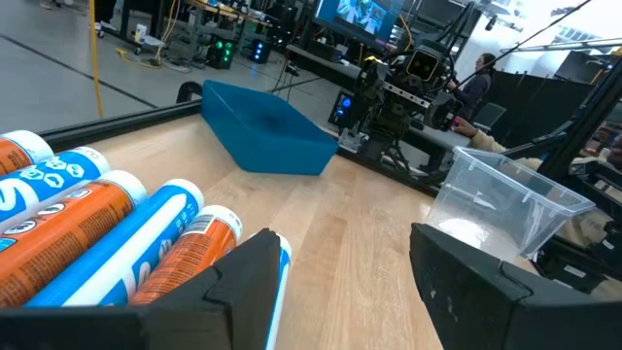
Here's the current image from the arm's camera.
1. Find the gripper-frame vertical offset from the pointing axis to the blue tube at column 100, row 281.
Shift 2.9 inches down.
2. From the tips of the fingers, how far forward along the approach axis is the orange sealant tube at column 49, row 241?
3.2 inches ahead.
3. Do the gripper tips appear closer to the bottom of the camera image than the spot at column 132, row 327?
No.
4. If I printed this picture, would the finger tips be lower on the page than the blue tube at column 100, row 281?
No.
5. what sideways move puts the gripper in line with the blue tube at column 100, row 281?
For the blue tube at column 100, row 281: 5.7 inches left.
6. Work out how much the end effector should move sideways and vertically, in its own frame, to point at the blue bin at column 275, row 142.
It's 2.7 inches left and 2.2 inches down.
